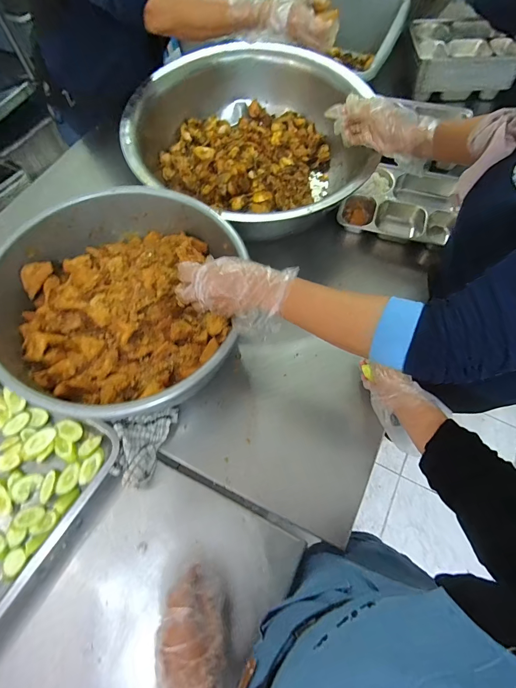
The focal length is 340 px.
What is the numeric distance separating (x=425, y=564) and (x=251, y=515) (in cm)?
103.7

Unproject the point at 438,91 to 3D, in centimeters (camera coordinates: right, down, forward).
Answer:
(53.9, -75.3, 102.2)

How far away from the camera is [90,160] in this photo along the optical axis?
3.294 ft

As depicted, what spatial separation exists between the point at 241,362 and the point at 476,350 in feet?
1.397

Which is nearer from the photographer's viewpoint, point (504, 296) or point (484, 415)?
point (504, 296)

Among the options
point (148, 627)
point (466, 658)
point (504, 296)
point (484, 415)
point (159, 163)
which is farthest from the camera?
point (484, 415)

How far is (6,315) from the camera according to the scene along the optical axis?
59.1 centimetres

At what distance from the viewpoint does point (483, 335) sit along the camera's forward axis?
0.340 meters

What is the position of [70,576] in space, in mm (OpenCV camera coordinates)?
(-291, 361, 532)

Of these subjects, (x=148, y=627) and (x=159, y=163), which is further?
(x=159, y=163)

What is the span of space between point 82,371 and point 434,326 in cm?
53.6

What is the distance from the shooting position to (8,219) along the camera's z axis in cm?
84.7

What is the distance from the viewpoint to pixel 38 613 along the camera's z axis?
0.511m

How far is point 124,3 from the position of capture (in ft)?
2.255

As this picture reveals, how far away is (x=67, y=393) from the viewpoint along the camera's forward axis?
1.822ft

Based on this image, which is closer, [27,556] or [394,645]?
[394,645]

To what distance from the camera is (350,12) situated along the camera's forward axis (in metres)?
1.058

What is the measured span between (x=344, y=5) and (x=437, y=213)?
0.803 meters

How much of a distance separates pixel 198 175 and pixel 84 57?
41.3cm

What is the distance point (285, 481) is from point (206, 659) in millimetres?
252

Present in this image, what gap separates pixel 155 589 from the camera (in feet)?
1.728

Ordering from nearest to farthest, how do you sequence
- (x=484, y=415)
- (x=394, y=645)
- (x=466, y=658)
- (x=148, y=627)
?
(x=466, y=658)
(x=394, y=645)
(x=148, y=627)
(x=484, y=415)

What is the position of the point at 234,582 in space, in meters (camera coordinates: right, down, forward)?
(-0.037, 0.373, 0.536)
